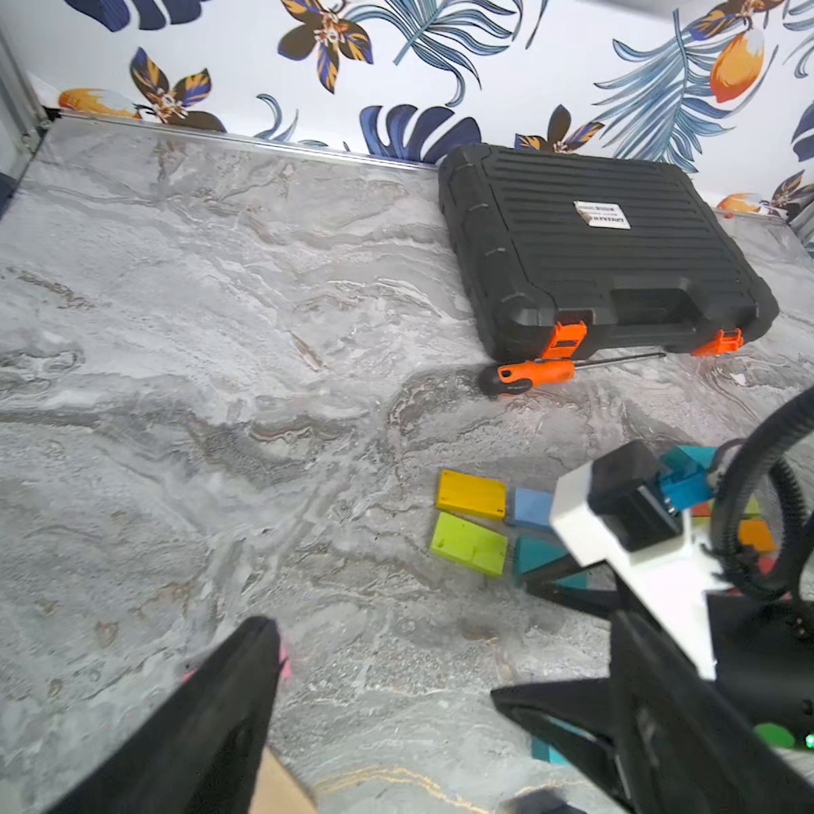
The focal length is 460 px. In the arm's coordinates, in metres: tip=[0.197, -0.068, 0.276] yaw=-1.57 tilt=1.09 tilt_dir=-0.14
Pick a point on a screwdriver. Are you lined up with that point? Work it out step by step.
Screwdriver: at (507, 380)
Going straight down, the gripper lands at: (350, 696)
Offset right in the picture: about 0.122 m
Offset up in the picture: about 0.243 m
Picture right, in the arm's axes = (cos(yaw), sin(yaw)) = (cos(-1.57), sin(-1.57)) = (0.001, -1.000)
Picture up, in the arm's axes = (-sin(yaw), cos(yaw)) = (1.000, 0.001)
Move = offset right * picture right + offset up * picture up = 0.122 * (0.001, -1.000) + 0.243 * (1.000, 0.001) = (0.243, -0.122) m
Goal = tip + move = (0.197, -0.068) + (0.243, -0.122) = (0.440, -0.190) m
Distance to move = sqrt(0.243^2 + (-0.122)^2) = 0.272 m
Lined up (within 0.02 m)? 0.272 >= 0.02, so no
